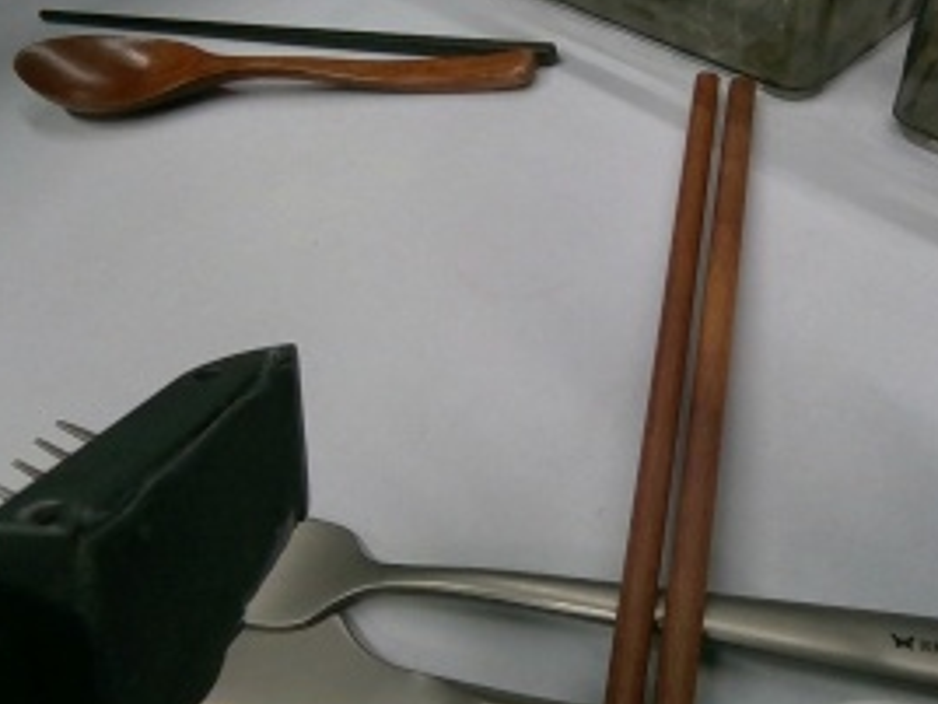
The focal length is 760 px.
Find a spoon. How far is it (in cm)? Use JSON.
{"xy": [103, 75], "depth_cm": 25.8}
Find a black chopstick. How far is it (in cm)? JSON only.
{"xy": [341, 40], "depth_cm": 28.2}
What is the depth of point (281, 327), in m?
0.189
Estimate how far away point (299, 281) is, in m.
0.199
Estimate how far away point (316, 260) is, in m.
0.204
